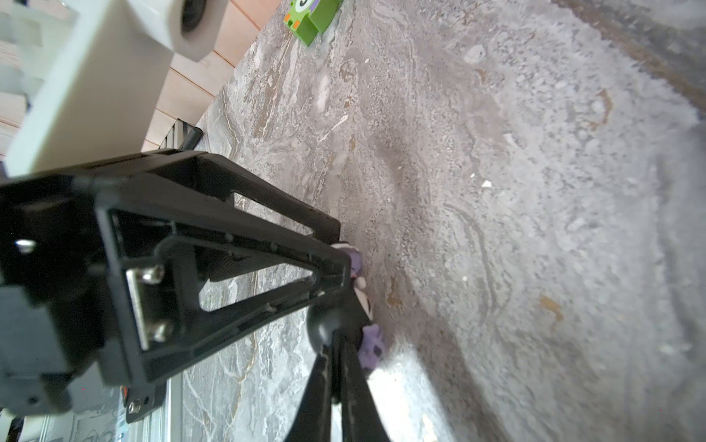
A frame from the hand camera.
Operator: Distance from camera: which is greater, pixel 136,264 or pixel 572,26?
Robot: pixel 572,26
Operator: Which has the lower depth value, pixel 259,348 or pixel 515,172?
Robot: pixel 515,172
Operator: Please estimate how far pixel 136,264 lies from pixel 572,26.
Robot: 18.7 centimetres
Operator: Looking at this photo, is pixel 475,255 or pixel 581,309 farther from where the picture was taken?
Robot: pixel 475,255
